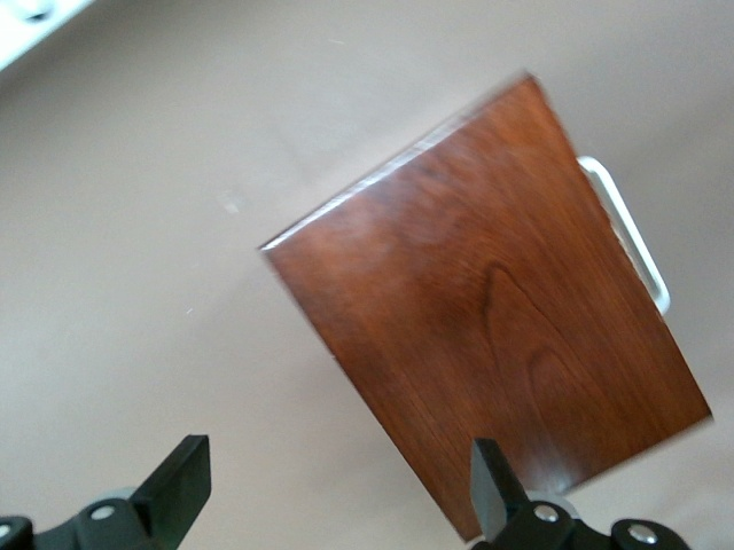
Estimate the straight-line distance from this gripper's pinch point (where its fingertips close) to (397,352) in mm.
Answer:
225

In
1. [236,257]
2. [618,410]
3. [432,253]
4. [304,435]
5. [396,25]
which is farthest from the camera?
[304,435]

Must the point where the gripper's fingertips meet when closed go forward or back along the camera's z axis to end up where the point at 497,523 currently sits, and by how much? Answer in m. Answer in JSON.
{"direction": "back", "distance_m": 0.045}

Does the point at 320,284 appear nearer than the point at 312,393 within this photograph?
Yes

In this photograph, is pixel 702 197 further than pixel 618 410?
Yes

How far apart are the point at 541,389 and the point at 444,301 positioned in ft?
0.390

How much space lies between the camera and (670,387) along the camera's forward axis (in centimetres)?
38.6

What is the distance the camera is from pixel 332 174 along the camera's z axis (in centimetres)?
56.3

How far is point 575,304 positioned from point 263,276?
387 millimetres

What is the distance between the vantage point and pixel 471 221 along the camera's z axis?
361 mm

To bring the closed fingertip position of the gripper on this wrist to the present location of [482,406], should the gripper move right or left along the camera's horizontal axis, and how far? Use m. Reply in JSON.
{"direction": "right", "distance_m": 0.110}

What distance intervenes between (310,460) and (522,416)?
0.369 metres

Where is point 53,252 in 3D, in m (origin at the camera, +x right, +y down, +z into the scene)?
(-0.432, -0.037, 0.600)

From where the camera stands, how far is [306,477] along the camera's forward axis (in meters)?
0.657

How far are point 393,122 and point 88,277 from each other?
1.514 feet

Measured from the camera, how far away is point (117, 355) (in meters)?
0.628

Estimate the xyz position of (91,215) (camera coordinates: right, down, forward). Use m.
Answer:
(-0.372, -0.085, 0.587)

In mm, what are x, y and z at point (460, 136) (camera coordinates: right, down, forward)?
(70, -112, 347)

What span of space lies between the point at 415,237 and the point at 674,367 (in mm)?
253

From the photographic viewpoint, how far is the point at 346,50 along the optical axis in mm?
532

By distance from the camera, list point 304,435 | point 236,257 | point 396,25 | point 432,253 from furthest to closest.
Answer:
point 304,435
point 236,257
point 396,25
point 432,253

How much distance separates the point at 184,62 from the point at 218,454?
0.538 meters

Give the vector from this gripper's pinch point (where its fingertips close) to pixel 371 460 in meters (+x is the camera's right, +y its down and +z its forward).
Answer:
(0.011, 0.201, 0.483)

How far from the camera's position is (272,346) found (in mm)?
616

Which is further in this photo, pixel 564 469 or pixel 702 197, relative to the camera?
pixel 702 197

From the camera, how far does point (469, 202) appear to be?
357 millimetres

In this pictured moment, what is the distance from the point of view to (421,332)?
1.255 ft
